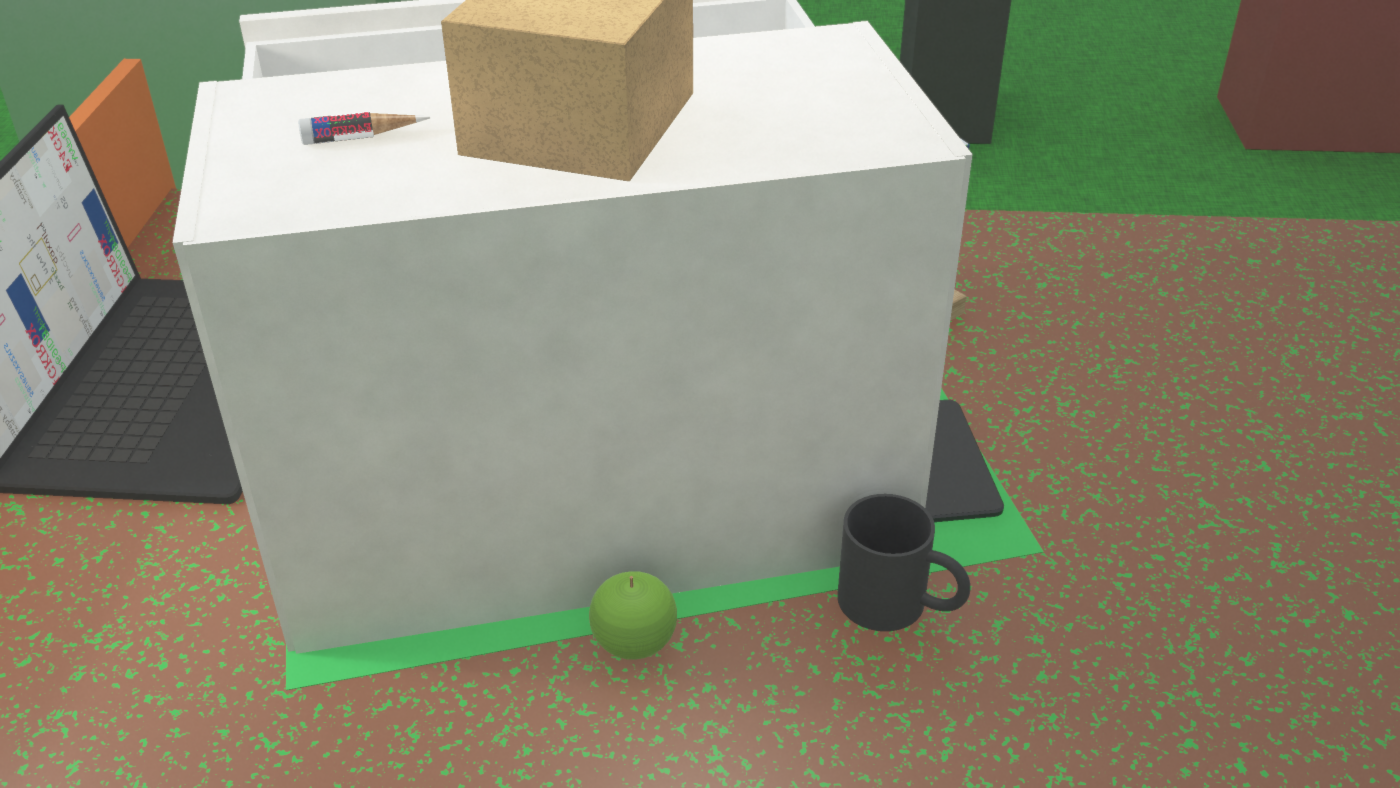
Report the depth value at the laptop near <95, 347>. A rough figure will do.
54 inches
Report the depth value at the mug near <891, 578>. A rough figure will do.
41 inches
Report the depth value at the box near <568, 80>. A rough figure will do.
34 inches
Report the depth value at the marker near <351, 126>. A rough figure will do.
37 inches
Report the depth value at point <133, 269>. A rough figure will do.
58 inches
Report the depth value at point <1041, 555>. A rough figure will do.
46 inches
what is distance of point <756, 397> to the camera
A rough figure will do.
40 inches
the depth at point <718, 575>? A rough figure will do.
44 inches
